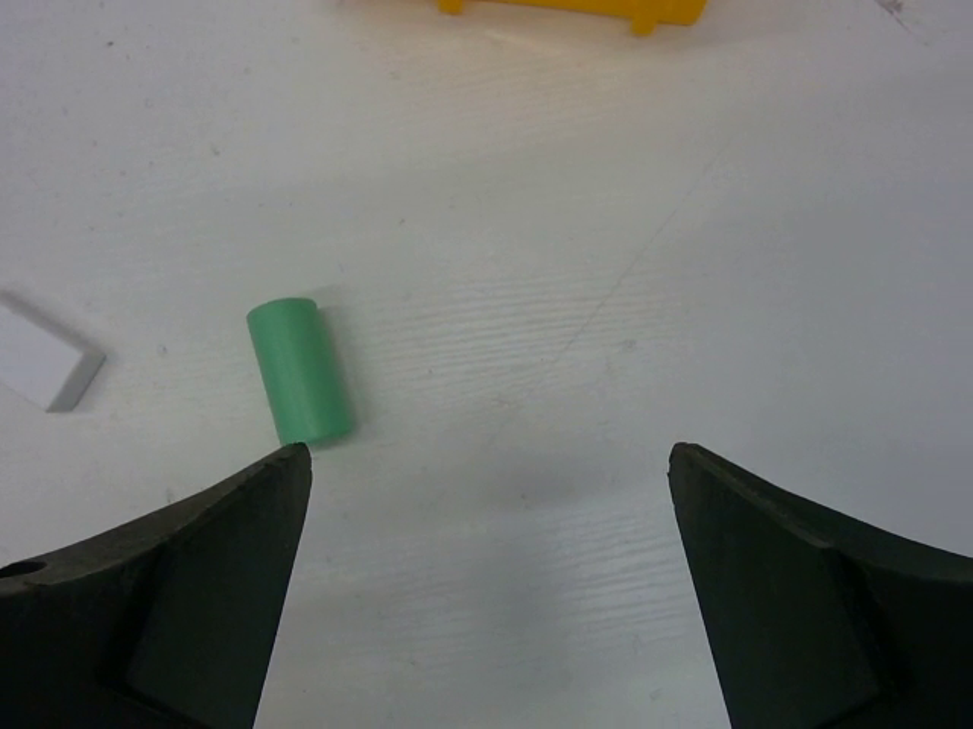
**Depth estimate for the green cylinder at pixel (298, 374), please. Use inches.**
9.3 in

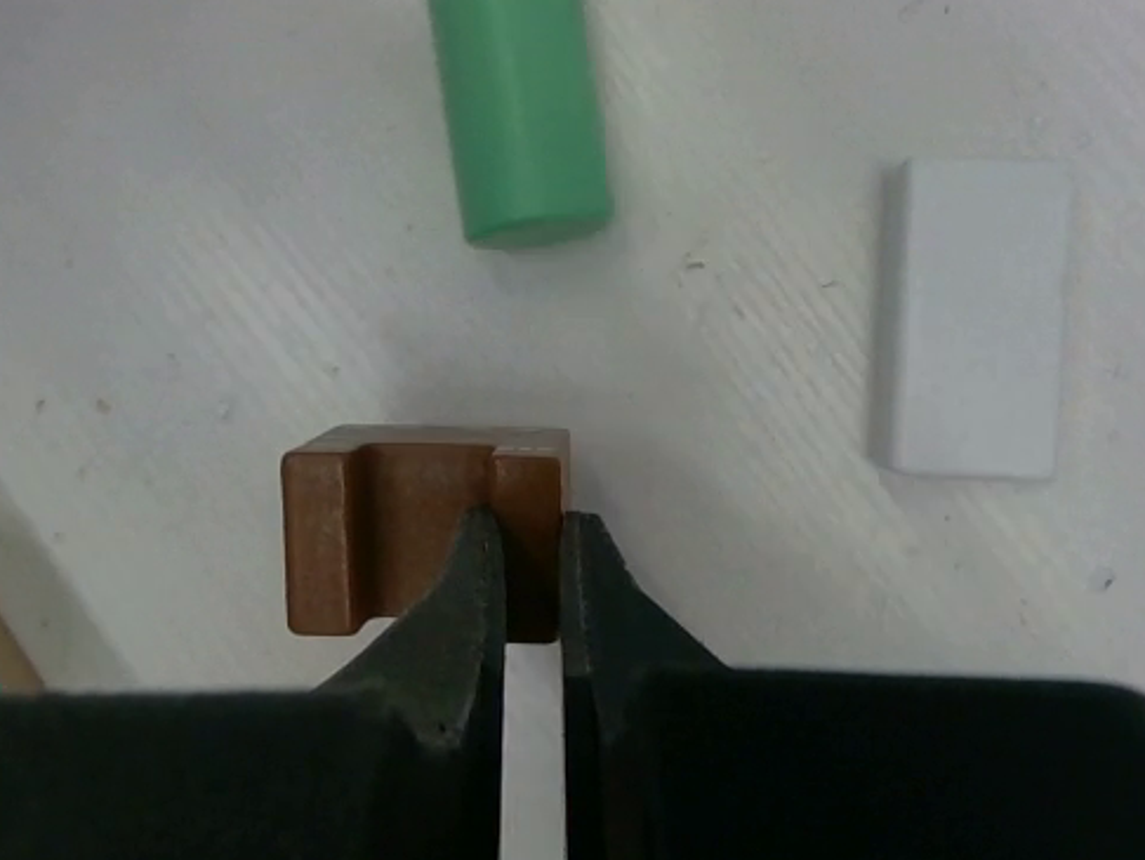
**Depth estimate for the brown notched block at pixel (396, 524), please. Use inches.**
6.0 in

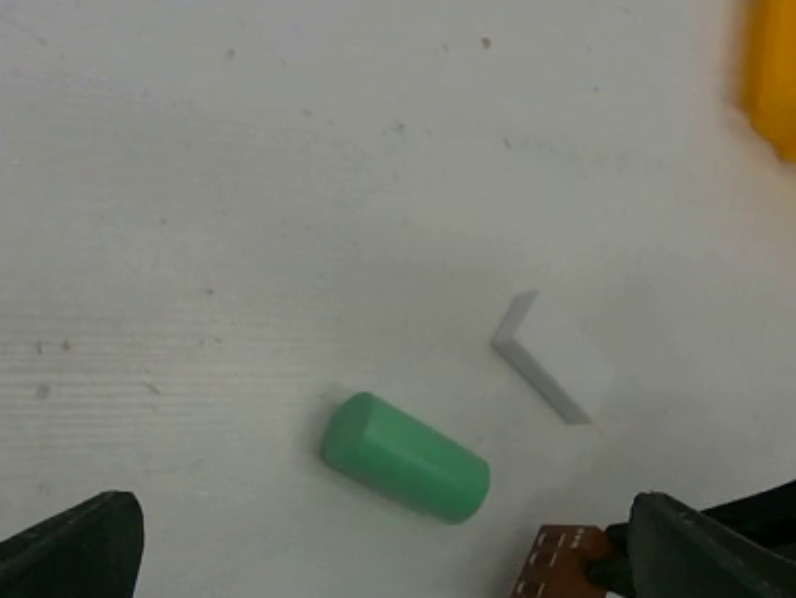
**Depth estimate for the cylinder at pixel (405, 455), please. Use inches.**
11.6 in

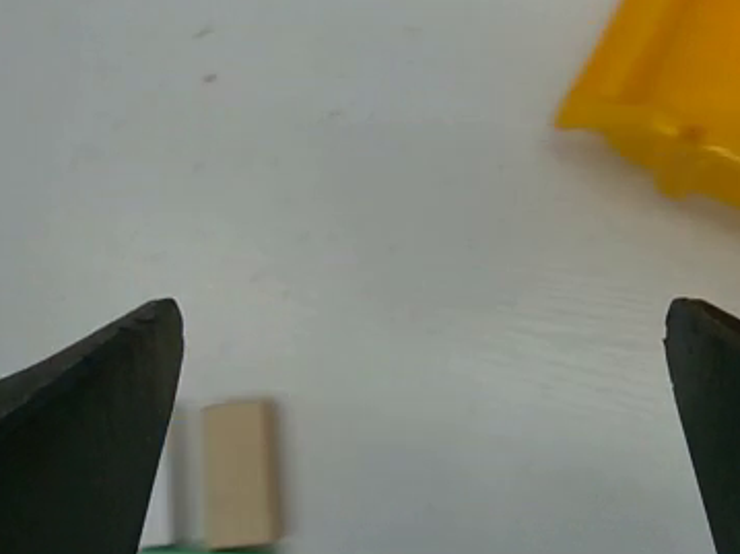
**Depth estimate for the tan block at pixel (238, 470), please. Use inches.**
14.2 in

